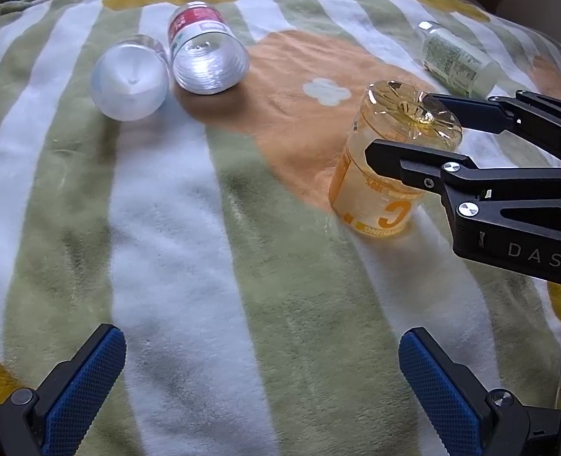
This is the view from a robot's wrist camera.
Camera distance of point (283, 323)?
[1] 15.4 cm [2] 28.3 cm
[1] 15.4 cm
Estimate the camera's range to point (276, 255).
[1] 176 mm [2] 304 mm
[1] 176 mm
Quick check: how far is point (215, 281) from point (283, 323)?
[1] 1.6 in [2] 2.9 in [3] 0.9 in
[1] 1.6 in
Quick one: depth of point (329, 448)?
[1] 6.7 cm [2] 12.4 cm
[2] 12.4 cm
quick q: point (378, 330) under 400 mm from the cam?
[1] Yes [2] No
[1] Yes
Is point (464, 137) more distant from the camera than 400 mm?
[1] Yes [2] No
[2] No
